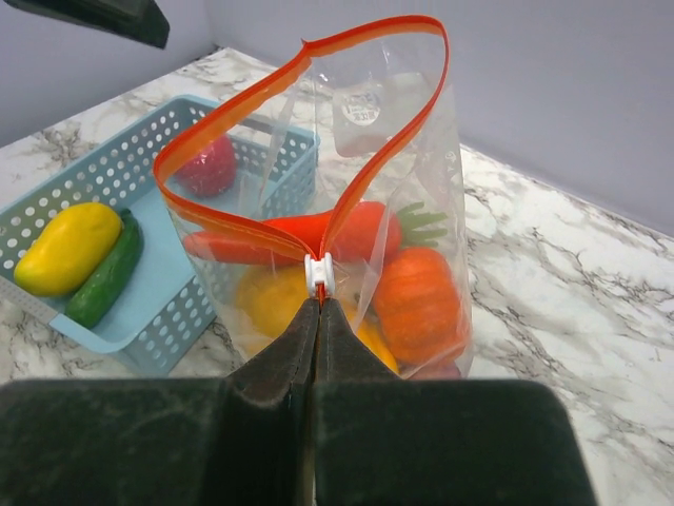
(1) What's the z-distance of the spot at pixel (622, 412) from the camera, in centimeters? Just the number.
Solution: 33.5
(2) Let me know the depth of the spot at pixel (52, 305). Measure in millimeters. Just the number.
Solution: 385
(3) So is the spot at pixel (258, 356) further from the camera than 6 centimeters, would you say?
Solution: Yes.
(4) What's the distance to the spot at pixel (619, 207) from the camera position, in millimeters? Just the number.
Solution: 486
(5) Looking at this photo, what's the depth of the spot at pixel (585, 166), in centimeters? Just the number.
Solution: 48.7
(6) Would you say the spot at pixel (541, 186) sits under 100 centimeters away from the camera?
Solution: Yes.
